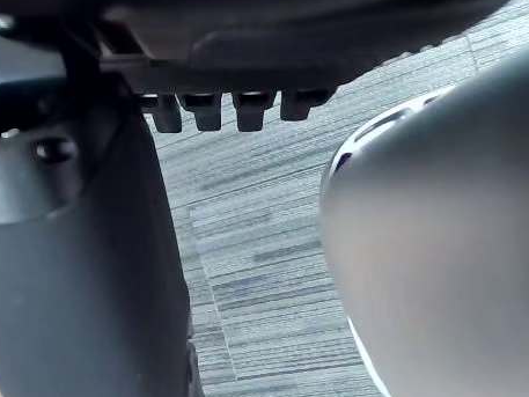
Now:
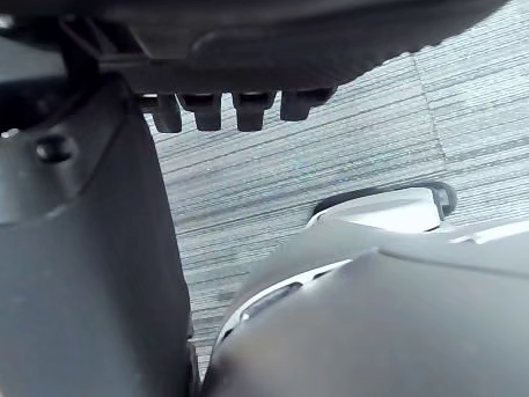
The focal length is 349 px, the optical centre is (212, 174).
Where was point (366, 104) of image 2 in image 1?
hidden
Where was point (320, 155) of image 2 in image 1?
[355, 110]
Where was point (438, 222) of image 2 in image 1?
hidden
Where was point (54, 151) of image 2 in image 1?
on the gripper
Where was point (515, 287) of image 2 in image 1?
out of view
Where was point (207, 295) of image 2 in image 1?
[242, 259]
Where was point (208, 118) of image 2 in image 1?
on the gripper
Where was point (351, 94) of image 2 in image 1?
hidden
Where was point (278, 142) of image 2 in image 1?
hidden
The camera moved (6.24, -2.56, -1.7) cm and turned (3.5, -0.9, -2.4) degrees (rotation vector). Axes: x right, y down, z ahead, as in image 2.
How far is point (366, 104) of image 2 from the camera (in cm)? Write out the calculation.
Match in image 1: hidden, so can't triangulate
Depth ≈ 54.8 cm
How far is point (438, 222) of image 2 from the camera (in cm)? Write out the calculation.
Match in image 1: hidden, so can't triangulate
Depth ≈ 49.4 cm
